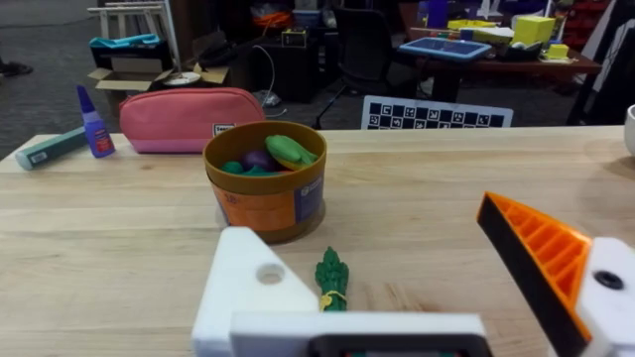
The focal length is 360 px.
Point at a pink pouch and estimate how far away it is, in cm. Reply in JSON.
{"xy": [190, 120], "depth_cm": 58.2}
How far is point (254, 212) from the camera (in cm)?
39.3
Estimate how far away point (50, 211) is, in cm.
49.7
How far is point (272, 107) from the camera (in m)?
3.201
